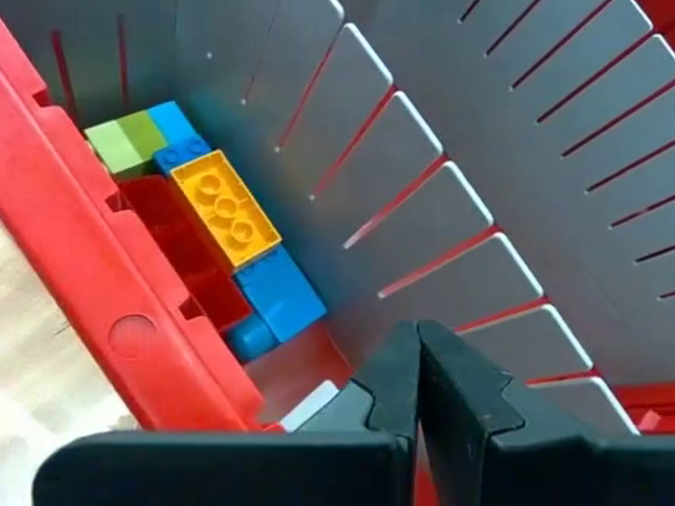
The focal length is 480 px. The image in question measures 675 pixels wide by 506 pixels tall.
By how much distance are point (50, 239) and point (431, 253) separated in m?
0.139

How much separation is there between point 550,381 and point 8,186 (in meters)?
0.181

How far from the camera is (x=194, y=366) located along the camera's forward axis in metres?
0.105

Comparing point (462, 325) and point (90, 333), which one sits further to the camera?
point (462, 325)

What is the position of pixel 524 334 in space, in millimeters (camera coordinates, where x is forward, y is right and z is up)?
(180, 73, -32)

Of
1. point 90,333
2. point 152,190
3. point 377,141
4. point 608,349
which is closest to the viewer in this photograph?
point 90,333

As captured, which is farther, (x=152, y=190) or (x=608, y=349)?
(x=608, y=349)

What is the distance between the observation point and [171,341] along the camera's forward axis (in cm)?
10.5

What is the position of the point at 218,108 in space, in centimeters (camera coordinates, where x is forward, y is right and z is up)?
(27.1, -6.6, 8.0)

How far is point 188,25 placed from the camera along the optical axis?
0.249m

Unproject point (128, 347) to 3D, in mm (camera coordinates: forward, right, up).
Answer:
(101, -43, -20)

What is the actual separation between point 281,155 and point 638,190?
249 mm

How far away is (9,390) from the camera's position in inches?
10.16

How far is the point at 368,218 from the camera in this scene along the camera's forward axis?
0.219m

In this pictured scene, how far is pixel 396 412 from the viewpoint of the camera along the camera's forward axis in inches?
2.47

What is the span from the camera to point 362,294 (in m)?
0.262

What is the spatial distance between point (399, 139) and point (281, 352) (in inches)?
7.29

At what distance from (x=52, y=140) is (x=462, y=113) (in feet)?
1.134

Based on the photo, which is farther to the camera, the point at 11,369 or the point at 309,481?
the point at 11,369

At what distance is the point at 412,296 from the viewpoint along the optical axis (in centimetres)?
22.6

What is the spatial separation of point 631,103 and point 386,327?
21.9cm

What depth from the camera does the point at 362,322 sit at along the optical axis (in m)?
0.280

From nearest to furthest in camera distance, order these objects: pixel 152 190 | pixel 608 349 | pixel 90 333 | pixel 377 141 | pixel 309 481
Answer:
1. pixel 309 481
2. pixel 90 333
3. pixel 377 141
4. pixel 152 190
5. pixel 608 349
